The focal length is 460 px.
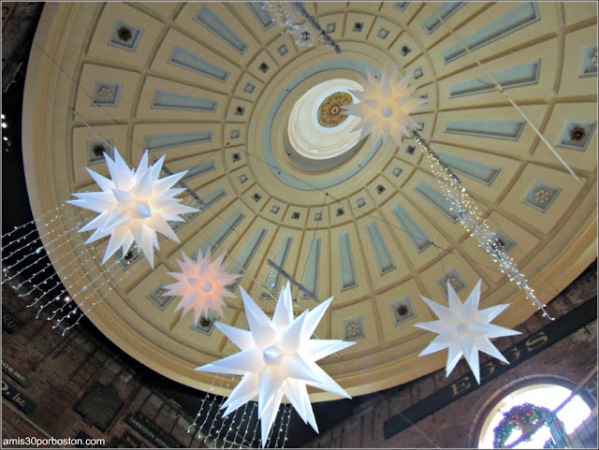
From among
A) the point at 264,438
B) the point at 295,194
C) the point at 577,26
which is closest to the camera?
the point at 264,438

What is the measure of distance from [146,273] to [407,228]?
7.68 metres

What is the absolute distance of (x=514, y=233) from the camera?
12.0 metres

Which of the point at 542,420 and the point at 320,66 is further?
the point at 320,66

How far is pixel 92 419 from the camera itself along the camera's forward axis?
456 inches

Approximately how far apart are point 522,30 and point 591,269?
568 cm

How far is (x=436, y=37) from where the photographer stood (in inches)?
417

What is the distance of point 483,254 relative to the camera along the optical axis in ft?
40.9

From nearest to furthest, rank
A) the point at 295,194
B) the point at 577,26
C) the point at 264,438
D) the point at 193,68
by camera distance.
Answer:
1. the point at 264,438
2. the point at 577,26
3. the point at 193,68
4. the point at 295,194

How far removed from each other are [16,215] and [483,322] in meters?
11.1

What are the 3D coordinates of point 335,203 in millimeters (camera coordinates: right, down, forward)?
(1073, -641, 13555)

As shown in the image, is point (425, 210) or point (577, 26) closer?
point (577, 26)

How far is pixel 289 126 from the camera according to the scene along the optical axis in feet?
43.9

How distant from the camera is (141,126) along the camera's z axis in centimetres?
1159

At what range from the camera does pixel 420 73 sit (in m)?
11.2

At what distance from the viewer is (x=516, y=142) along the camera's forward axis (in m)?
11.5

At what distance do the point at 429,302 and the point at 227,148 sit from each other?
7008 millimetres

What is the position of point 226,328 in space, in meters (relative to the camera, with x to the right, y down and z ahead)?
(-1.04, 1.48, 6.50)

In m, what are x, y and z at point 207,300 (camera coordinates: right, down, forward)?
(-2.05, 1.69, 10.13)

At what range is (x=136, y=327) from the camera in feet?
42.6

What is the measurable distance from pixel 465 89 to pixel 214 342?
9877 mm

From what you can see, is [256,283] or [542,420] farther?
[256,283]

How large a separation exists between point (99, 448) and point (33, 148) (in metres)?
7.36
